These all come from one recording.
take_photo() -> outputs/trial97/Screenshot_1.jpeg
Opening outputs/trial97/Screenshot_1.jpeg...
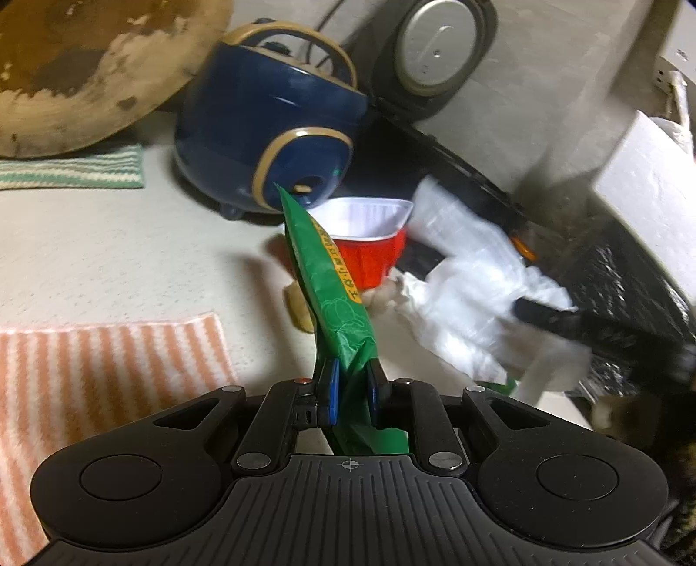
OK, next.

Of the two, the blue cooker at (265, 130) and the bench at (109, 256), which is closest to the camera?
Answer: The bench.
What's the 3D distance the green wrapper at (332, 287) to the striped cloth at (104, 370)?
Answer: 15.5 cm.
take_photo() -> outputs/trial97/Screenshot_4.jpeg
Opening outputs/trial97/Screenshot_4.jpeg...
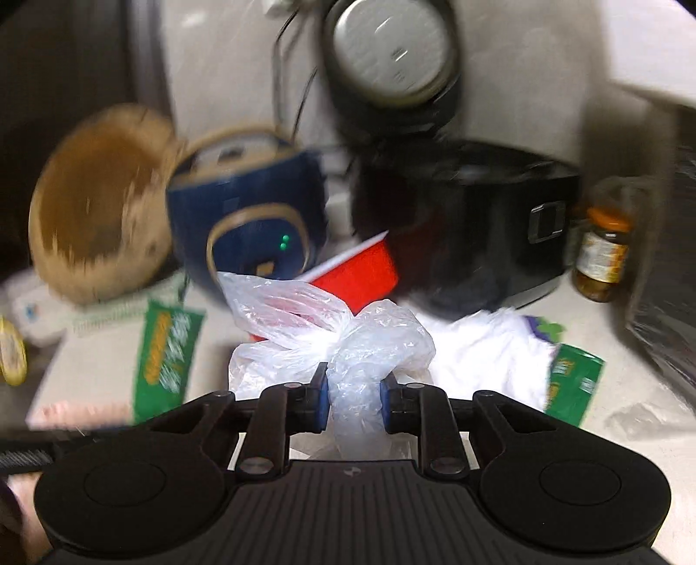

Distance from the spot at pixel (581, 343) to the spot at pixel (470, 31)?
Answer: 58.0 cm.
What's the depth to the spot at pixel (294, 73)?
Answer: 45.1 cm.
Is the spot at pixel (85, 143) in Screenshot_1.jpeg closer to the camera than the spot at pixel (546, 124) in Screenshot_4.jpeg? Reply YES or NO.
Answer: YES.
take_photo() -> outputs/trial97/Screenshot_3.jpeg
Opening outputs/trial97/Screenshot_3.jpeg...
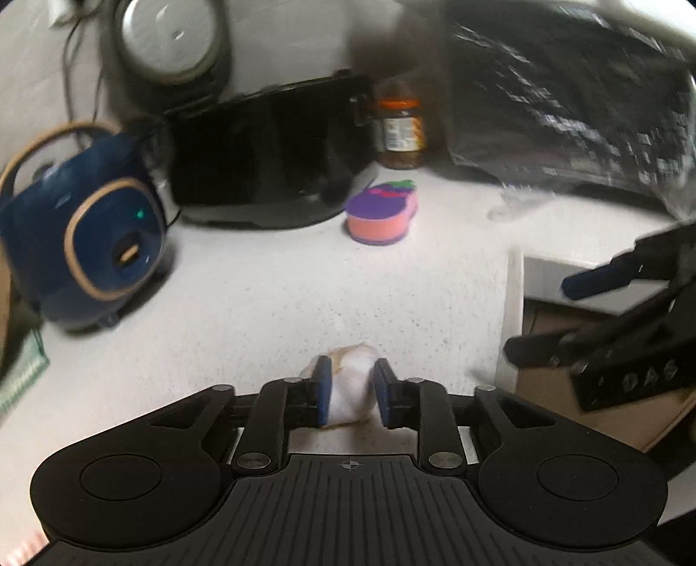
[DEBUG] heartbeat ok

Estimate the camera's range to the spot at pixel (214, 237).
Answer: 41.9 cm.
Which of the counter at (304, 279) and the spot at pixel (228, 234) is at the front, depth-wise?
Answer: The counter at (304, 279).
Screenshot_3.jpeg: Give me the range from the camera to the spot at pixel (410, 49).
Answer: 47.2 cm.
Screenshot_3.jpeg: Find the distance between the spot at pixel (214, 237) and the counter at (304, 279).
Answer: 19.3 cm.
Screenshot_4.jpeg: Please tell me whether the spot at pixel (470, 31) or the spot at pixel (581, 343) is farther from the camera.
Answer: The spot at pixel (470, 31).
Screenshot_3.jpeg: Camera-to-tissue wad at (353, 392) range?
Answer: 13.3 cm.
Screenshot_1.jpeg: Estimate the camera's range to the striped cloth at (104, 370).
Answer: 15.8 cm.
